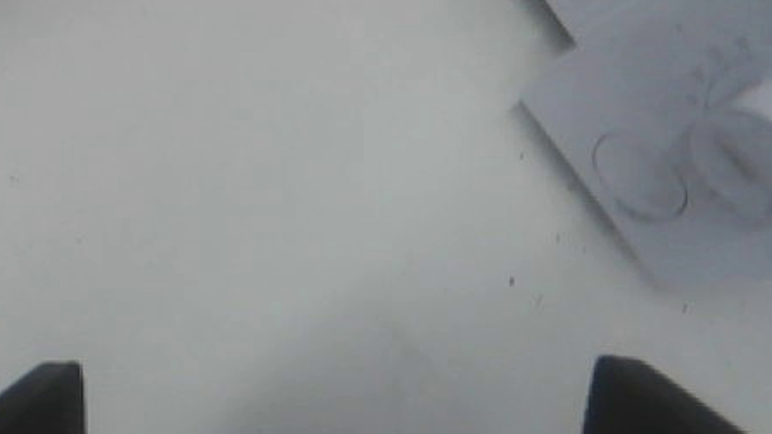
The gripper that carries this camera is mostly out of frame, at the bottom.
What side-to-side motion aligns the claw with the small round button located at (645, 187)?
a) right by 10.8 cm b) left by 10.8 cm
Answer: a
how far is the small round button located at (645, 187) in front of gripper along the direction its pointing
a) 37.5 cm b) 17.2 cm
Answer: b
